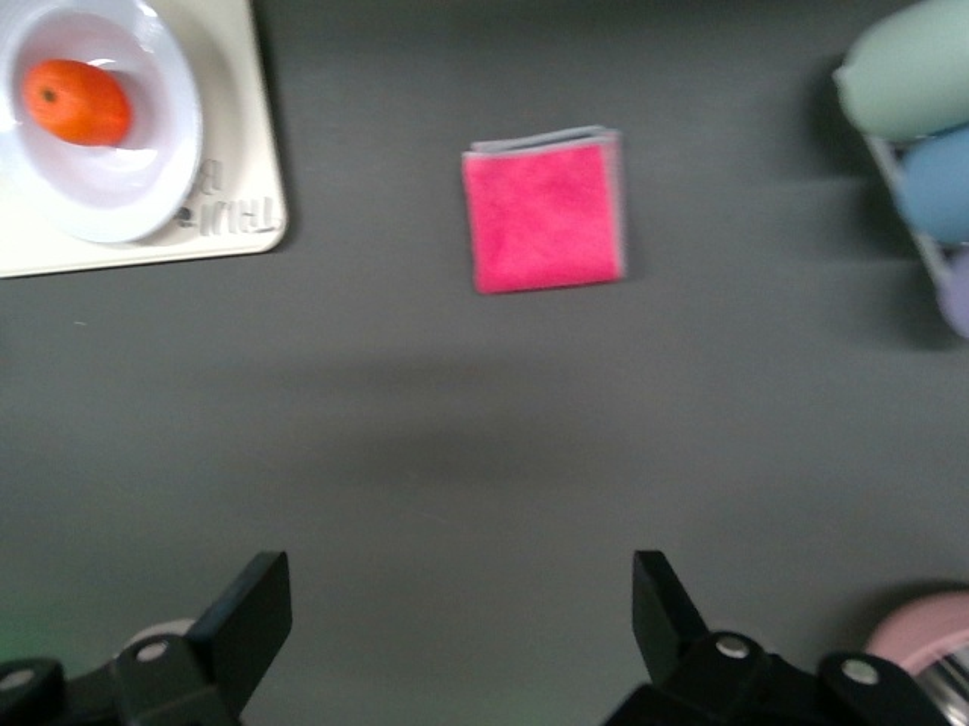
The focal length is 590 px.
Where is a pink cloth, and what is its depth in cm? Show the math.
Pixel: (545, 209)
Edges: (468, 217), (623, 202)
Apparent size = sqrt((623 - 468)^2 + (217 - 202)^2) = 156 px
Physical size ≈ 12.4 cm
Depth = focal length * physical size / apparent size = 590 * 12.4 / 156 = 46.9 cm
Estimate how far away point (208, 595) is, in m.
0.658
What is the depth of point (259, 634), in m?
0.132
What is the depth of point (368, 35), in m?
0.473
